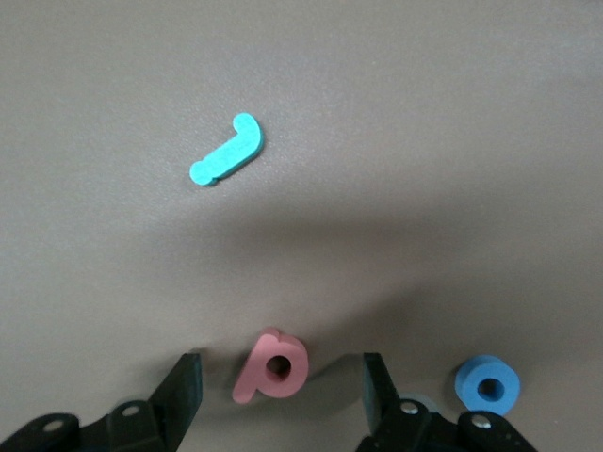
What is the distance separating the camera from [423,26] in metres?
0.143

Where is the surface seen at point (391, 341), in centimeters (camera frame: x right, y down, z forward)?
(3.7, 4.8, 15.6)

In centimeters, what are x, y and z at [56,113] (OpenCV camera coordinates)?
(-9.8, -4.6, 14.3)

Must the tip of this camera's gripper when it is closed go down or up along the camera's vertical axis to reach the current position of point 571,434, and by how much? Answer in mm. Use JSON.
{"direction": "down", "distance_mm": 30}

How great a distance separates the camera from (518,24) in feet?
0.472

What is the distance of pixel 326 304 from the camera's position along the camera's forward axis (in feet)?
0.504

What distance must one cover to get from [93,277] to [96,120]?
2.51 inches

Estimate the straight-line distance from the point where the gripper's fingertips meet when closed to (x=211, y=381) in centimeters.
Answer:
3.1

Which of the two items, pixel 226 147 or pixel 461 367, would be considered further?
pixel 461 367

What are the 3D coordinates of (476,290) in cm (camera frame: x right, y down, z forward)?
(7.3, 2.6, 15.5)

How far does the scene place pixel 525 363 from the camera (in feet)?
0.522

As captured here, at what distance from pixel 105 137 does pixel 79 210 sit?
3.2 cm

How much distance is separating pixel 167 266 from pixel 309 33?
10.9 cm

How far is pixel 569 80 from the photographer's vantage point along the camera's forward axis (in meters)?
0.147

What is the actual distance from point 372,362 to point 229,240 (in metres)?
0.075

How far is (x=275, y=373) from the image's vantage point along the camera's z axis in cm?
15.6

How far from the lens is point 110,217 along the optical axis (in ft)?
0.484

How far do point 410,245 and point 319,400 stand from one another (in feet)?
0.255

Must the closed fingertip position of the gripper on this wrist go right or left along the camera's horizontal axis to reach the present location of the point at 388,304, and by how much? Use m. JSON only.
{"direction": "right", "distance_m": 0.046}

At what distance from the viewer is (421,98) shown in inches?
5.74

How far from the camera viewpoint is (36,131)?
0.470ft

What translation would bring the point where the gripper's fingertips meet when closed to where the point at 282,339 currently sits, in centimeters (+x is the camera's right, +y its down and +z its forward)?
(0.1, -1.7, -1.3)

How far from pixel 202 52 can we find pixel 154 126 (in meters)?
0.035
